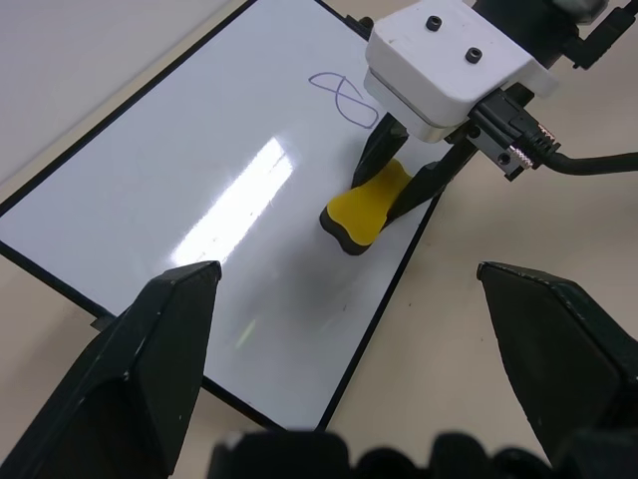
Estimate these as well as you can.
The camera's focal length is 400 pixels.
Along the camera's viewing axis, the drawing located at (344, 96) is 27.8 centimeters out.
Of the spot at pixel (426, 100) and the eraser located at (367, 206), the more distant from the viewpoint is the eraser located at (367, 206).
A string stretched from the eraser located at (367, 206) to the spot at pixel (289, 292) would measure 7.1 centimeters.
